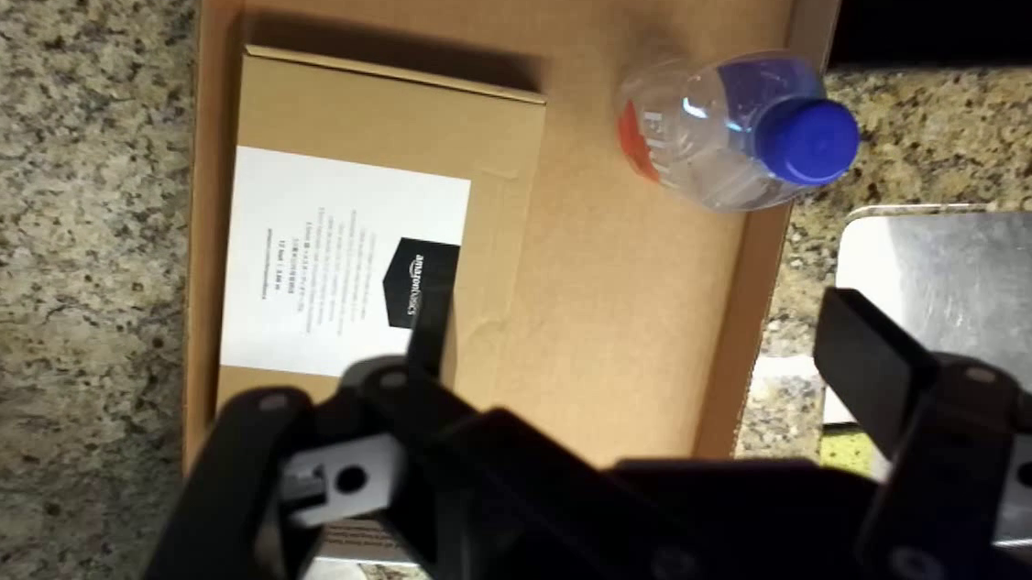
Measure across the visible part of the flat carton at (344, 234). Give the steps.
Physical span: about 16.1 cm
Edges: (231, 225), (520, 248)
Apparent span = sqrt((520 - 231)^2 + (248 - 225)^2) = 290 px
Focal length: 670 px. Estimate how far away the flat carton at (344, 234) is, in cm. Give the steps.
Depth = focal length * physical span / apparent span = 670 * 16.1 / 290 = 37.2 cm
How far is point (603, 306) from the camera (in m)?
0.429
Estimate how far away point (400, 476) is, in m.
0.117
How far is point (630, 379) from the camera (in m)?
0.443
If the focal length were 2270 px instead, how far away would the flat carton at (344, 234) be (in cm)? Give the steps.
Depth = focal length * physical span / apparent span = 2270 * 16.1 / 290 = 126.0 cm
